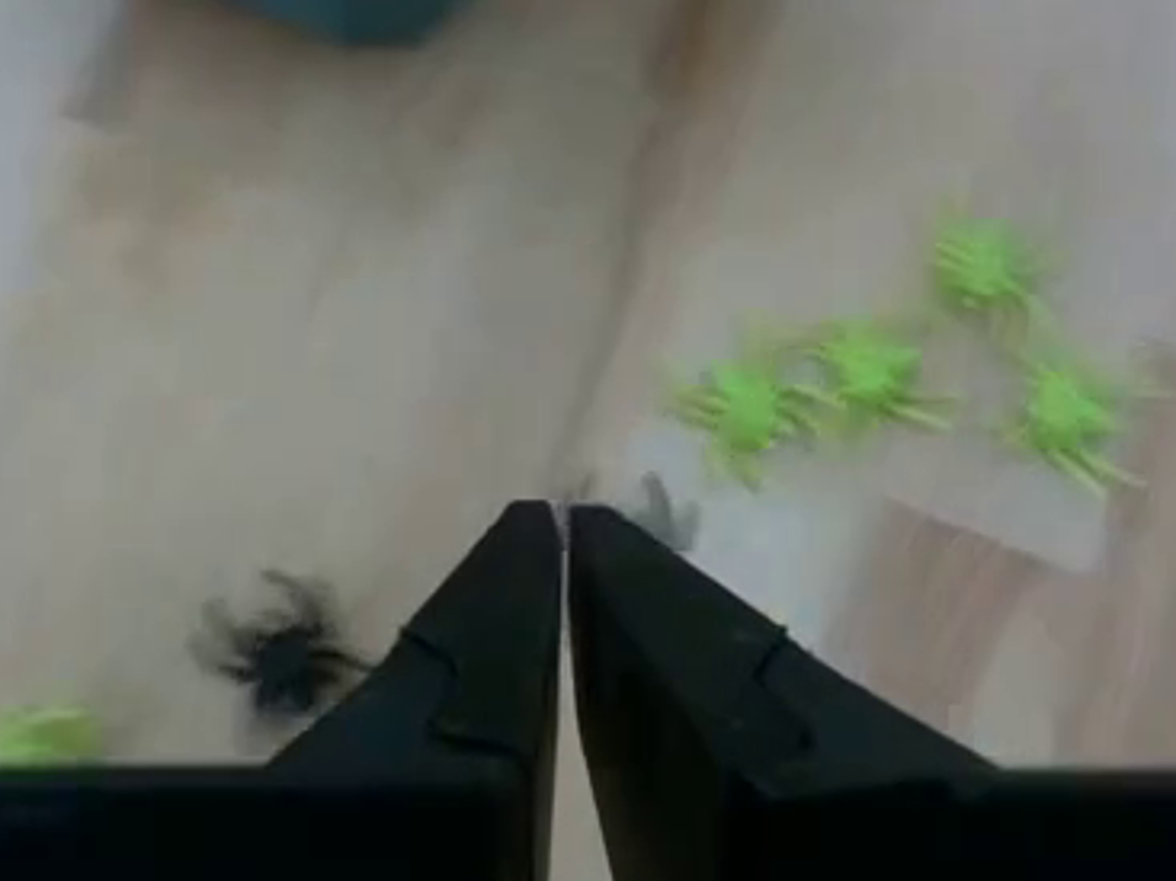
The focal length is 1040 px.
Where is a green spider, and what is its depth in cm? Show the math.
Location: (869, 360)
Endpoints: (873, 326), (880, 421)
Apparent span = sqrt((880 - 873)^2 + (421 - 326)^2) = 95 px
True span ≈ 1.9 cm
Depth = focal length * true span / apparent span = 1040 * 1.9 / 95 = 20.8 cm
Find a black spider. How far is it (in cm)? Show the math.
Location: (280, 651)
Endpoints: (227, 678), (336, 615)
Apparent span = sqrt((336 - 227)^2 + (678 - 615)^2) = 126 px
True span ≈ 2.2 cm
Depth = focal length * true span / apparent span = 1040 * 2.2 / 126 = 18.2 cm
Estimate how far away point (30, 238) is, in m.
0.204
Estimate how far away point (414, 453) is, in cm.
19.4
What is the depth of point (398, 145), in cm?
20.9
